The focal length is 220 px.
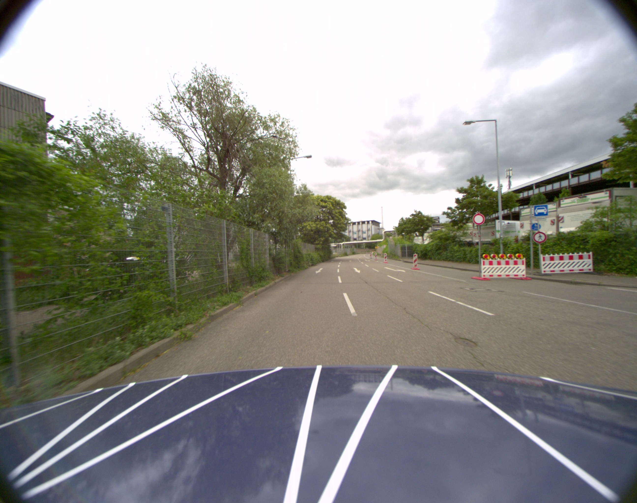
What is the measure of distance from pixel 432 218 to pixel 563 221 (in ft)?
70.1

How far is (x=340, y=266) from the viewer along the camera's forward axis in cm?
2203

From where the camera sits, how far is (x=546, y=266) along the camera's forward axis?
1359 centimetres

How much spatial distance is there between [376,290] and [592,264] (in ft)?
38.8

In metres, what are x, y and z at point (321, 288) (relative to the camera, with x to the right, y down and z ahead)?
(0.09, 1.43, 9.41)

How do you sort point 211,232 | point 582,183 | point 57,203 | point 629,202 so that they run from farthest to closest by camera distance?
point 582,183
point 629,202
point 211,232
point 57,203

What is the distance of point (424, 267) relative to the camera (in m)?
19.6

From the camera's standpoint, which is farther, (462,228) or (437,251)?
(437,251)

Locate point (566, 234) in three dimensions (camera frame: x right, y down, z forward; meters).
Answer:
(13.87, -1.11, 12.57)

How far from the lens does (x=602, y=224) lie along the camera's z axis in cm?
1219

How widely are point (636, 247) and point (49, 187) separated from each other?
1834cm

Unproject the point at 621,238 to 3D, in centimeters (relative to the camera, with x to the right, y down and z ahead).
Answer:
(1387, -70, 1030)

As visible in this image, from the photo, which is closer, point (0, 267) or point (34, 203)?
point (0, 267)

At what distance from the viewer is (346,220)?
141 feet

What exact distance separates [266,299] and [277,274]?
5.98 m

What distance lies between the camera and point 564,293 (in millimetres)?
7674

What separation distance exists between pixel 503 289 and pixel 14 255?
1204cm

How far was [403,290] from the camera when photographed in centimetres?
851

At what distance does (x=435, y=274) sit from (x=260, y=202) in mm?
11787

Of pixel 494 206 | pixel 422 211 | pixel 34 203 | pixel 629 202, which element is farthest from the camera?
pixel 422 211

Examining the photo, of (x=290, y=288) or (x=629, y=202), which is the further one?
(x=629, y=202)

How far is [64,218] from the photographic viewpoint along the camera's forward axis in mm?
2699

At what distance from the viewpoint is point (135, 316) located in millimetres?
3873
